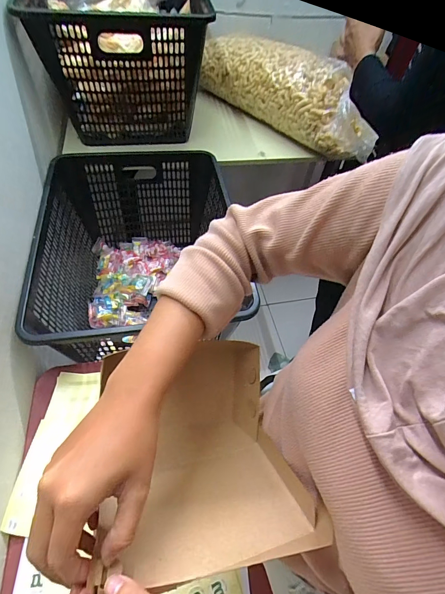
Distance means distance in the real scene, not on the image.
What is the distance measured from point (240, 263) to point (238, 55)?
103.6cm

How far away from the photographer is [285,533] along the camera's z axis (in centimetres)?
28.3

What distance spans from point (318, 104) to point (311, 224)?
81.0cm

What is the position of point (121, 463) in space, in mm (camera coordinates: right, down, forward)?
(-68, 111, 217)

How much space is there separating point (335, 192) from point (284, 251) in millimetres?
64

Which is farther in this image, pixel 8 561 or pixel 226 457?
pixel 8 561

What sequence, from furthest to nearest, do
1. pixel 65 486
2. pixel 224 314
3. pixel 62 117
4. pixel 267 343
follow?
pixel 267 343 → pixel 62 117 → pixel 224 314 → pixel 65 486

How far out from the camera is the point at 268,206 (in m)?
0.313

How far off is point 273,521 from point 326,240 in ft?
0.832

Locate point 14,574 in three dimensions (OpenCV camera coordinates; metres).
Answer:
(-0.297, 0.397, 0.466)

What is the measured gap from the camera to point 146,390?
245mm

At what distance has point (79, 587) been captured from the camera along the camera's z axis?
21.3 centimetres

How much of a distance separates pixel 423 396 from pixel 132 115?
3.152ft

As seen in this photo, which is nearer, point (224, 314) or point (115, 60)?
point (224, 314)

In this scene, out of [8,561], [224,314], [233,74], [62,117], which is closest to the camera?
[224,314]

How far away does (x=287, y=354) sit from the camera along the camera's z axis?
144.1 cm

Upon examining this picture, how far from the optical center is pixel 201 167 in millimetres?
938

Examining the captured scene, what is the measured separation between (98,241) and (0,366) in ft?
1.981

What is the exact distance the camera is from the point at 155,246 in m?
1.062

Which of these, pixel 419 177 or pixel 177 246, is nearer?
pixel 419 177

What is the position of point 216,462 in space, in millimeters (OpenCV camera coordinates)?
(-7, 180, 353)

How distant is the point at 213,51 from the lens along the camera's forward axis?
1.090 metres

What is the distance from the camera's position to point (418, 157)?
0.218m
